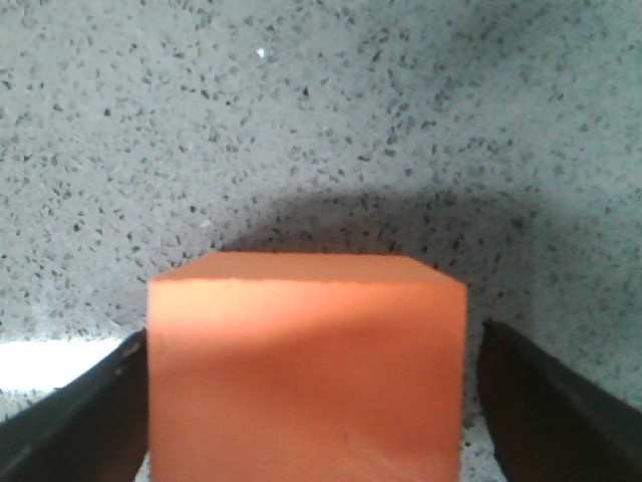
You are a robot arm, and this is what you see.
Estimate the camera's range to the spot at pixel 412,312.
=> Roughly 9.3 centimetres from the viewpoint.
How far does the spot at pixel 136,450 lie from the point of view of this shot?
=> Maybe 10.1 centimetres.
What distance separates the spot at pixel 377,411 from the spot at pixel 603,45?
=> Roughly 13.4 centimetres in a straight line.
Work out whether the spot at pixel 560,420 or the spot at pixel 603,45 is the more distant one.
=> The spot at pixel 603,45 lies farther out.
